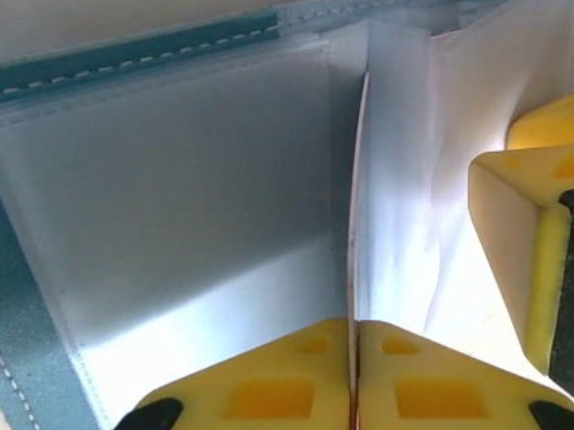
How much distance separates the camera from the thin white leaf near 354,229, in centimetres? Around 11.8 cm.
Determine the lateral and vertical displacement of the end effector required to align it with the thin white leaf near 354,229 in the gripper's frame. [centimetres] Left by 0.0 cm, up by 0.5 cm.
